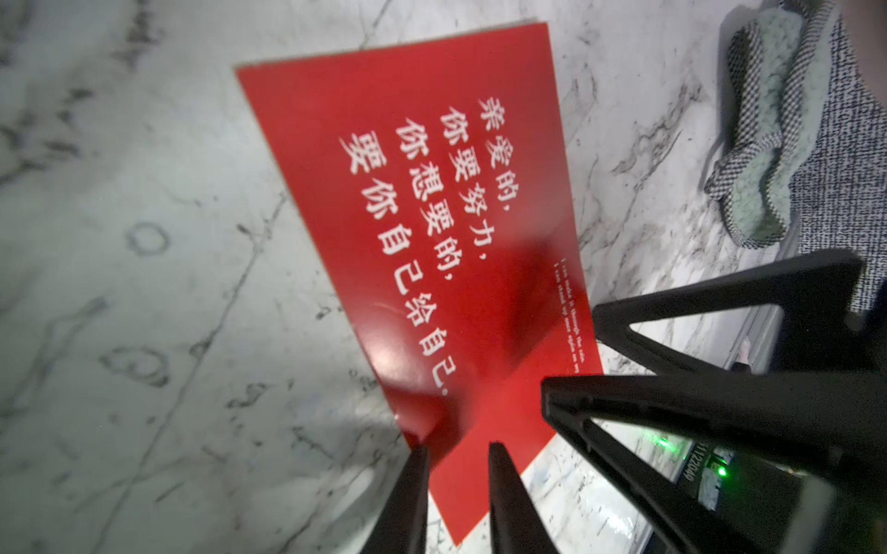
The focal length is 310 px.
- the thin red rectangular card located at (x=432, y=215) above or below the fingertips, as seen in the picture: Above.
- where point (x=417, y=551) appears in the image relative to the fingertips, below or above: Below.
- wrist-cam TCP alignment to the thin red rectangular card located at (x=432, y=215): 0.5 centimetres left, 6.6 centimetres up.
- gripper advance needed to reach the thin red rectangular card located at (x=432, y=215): 1.7 centimetres.
